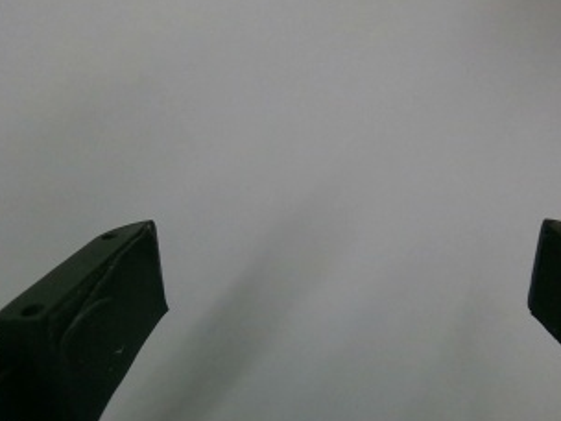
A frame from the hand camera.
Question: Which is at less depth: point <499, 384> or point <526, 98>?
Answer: Point <499, 384>

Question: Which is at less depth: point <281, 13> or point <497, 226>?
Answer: Point <497, 226>

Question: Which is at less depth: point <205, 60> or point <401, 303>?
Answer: Point <401, 303>

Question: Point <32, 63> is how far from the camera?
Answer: 18.6 cm

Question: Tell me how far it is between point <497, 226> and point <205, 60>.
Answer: 16.4 cm

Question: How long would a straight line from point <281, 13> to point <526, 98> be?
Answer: 15.0 cm

